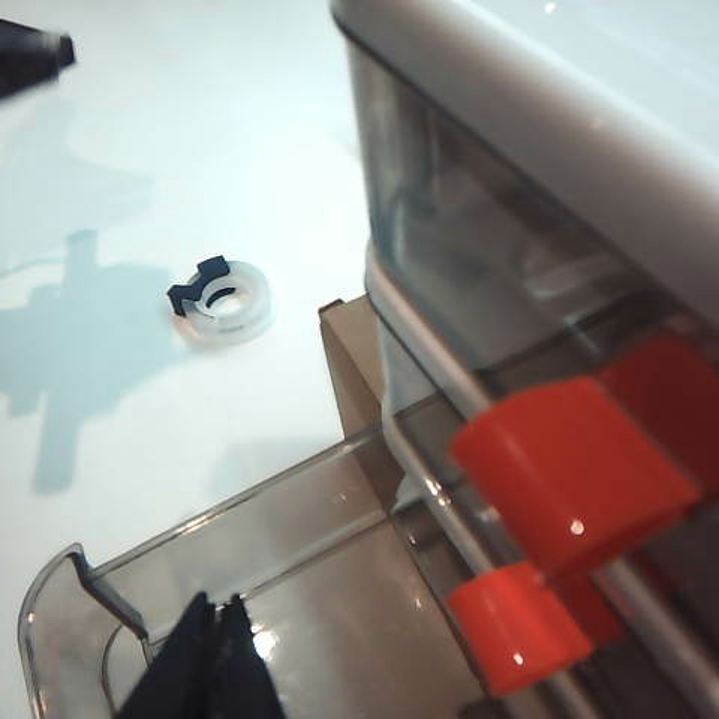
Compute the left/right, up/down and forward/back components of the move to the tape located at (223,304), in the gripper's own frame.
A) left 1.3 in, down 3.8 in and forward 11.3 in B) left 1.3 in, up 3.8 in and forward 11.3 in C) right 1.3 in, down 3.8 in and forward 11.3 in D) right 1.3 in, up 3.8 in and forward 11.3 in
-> A) left 1.3 in, down 3.8 in and forward 11.3 in
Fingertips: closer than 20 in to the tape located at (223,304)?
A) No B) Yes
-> B) Yes
